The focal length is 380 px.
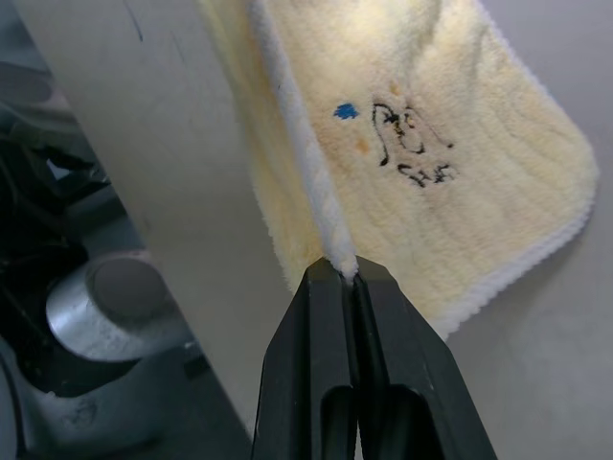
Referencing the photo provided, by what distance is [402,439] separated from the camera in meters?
0.061

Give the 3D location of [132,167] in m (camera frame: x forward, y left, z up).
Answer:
(0.196, 0.088, 0.033)

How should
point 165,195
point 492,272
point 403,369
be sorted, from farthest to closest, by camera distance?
point 165,195 → point 492,272 → point 403,369

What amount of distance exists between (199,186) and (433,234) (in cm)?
11.4

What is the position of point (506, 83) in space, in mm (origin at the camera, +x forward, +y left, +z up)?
(183, -100, 71)

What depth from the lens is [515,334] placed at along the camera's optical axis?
0.167 meters

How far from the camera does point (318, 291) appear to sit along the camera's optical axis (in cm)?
7.5

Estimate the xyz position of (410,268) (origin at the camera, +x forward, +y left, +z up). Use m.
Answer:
(0.137, -0.039, -0.014)

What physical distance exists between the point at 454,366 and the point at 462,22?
0.588 ft

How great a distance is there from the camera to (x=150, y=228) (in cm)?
18.7

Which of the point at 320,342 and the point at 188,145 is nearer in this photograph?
the point at 320,342

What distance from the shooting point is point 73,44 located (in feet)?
0.721

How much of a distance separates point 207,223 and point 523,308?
0.152 m

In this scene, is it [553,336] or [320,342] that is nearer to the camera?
[320,342]

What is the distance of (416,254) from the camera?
13.9 cm

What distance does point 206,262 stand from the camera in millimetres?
178

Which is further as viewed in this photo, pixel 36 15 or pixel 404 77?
pixel 36 15

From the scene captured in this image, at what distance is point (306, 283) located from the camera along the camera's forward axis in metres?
0.079

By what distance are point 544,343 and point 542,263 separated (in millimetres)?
36

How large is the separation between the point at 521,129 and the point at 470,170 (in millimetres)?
39

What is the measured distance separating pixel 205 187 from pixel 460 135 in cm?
12.3

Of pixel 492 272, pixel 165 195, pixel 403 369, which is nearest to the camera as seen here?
pixel 403 369

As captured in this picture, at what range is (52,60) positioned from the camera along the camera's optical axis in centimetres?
21.7
